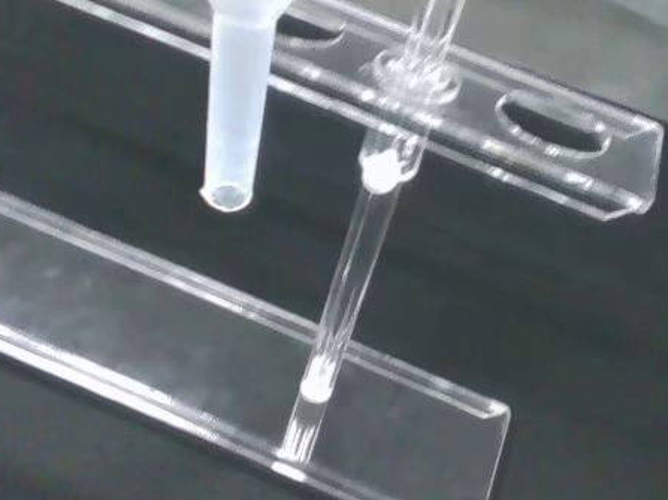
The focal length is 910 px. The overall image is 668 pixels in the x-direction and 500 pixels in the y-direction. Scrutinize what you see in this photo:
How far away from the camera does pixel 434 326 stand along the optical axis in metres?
0.540

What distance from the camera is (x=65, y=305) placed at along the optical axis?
1.553 feet

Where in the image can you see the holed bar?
(543, 138)

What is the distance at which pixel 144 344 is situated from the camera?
1.526 ft

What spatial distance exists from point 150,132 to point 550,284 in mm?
291

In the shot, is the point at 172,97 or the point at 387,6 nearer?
the point at 172,97

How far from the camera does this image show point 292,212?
60.0 centimetres

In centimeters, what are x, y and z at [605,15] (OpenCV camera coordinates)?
(35.1, -30.3, 118.8)

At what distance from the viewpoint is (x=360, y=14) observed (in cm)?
39.0

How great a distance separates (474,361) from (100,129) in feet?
0.969

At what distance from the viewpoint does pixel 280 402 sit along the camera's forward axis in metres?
0.454

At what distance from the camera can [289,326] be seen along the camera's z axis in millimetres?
502

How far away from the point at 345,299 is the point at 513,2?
89.7 cm

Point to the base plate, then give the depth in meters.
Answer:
(186, 361), 0.461 meters

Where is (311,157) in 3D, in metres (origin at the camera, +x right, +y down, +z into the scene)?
(-0.016, -0.067, 0.663)

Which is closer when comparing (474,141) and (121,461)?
(474,141)

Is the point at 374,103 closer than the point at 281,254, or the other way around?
the point at 374,103

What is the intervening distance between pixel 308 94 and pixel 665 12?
3.063ft

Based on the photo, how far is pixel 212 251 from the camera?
21.52 inches
